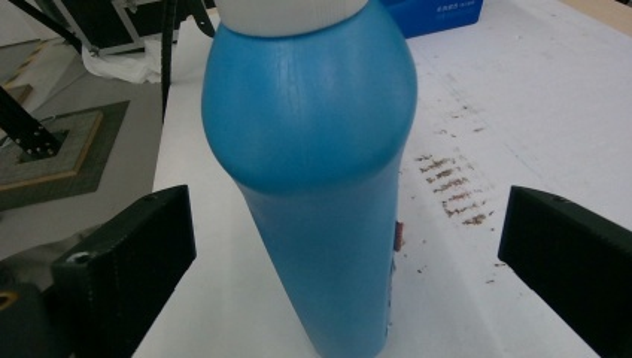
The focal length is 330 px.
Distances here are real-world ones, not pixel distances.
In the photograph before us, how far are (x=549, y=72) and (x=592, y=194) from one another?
0.509 feet

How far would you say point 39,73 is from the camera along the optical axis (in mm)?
1989

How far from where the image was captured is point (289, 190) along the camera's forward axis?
6.5 cm

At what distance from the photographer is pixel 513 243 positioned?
90mm

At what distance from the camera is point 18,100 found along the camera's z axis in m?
1.773

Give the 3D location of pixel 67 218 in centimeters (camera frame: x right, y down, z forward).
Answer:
(-91.0, 14.7, 118.0)

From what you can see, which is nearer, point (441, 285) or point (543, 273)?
point (543, 273)

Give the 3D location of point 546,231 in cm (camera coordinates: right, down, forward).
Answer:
(5.7, 1.3, 7.9)

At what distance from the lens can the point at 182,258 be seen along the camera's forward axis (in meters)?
0.086

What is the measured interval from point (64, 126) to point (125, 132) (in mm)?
330

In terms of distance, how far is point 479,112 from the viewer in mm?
294

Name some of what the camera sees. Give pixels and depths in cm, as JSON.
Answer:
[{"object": "bottle", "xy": [321, 172], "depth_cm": 6.2}]

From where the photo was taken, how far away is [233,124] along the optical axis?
6.4cm

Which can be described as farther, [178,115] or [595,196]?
[178,115]

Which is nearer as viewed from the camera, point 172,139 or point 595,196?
point 595,196

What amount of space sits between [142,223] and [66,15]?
223.7 cm

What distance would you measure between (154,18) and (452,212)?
79.82 inches

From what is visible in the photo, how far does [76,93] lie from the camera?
1757 millimetres
